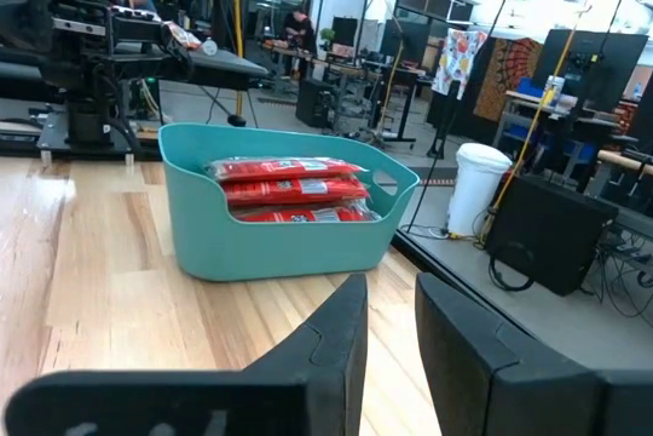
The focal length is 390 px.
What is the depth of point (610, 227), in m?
2.263
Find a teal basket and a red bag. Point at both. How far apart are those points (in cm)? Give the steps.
Teal basket: pixel (230, 250), depth ≈ 37.2 cm
Red bag: pixel (270, 168), depth ≈ 43.4 cm
Offset across the image ≈ 8.8 cm
Depth offset = 43.4 − 37.2 = 6.2 cm
Total distance = √(offset across the image² + depth offset²) = √(8.8² + 6.2²) = 10.8 cm
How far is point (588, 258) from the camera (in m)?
2.236
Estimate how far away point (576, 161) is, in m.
2.837
